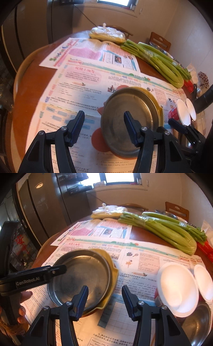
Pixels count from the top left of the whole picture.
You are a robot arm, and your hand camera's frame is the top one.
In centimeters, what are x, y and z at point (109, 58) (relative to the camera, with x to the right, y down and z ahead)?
(1.8, -12.8, 30.0)

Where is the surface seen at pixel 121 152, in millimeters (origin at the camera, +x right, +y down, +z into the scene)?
(27, 101, 107)

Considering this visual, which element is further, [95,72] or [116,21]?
[116,21]

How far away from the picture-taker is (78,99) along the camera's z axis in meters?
0.18

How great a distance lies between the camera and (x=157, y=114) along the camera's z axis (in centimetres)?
15.2

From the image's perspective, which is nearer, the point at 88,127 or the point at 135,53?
the point at 88,127

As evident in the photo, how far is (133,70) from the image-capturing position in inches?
11.34

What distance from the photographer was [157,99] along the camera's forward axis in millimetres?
232

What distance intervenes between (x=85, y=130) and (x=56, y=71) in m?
0.19

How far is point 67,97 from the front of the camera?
17.7 centimetres

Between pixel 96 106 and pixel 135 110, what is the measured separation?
87 millimetres

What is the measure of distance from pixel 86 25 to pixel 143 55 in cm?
107.8

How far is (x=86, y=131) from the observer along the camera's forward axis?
0.15 metres

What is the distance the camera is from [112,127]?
0.13 m

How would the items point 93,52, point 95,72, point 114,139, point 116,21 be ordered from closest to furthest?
point 114,139 < point 95,72 < point 93,52 < point 116,21

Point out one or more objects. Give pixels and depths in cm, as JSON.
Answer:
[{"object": "metal plate", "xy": [119, 124], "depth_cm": 13.9}]

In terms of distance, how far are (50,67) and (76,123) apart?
0.751 ft

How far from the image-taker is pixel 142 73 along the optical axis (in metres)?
0.30
